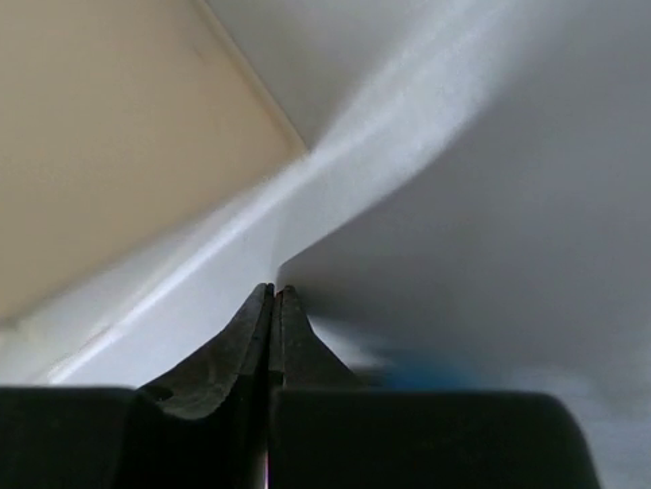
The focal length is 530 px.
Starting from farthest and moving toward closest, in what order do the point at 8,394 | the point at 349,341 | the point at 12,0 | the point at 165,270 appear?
the point at 165,270
the point at 349,341
the point at 12,0
the point at 8,394

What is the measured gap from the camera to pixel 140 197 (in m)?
0.093

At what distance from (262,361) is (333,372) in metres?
0.015

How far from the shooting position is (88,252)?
0.083m

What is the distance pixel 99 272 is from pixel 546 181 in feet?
0.252

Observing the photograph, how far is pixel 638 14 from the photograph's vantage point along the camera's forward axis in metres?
0.074

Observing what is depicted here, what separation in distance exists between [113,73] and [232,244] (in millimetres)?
65

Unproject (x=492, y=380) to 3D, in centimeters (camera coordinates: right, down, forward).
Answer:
(3.7, 3.0, 11.9)

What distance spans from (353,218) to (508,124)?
1.65 inches

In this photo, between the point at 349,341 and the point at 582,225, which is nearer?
the point at 582,225

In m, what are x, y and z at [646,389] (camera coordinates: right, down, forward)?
(0.058, 0.026, 0.099)

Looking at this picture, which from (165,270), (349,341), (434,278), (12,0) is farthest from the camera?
(165,270)

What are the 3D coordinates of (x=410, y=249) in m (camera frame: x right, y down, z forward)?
(0.018, 0.001, 0.116)

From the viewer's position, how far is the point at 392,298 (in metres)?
0.126

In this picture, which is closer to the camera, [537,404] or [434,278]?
[537,404]

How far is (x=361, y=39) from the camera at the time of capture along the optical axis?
100 mm

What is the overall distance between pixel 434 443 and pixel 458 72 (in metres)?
0.075

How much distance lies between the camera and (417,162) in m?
0.105

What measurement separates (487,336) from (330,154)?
52 millimetres

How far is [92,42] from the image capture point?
0.098m

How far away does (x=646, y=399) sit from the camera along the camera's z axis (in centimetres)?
10.0

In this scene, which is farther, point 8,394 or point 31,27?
point 31,27

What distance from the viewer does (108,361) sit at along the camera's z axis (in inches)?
10.23
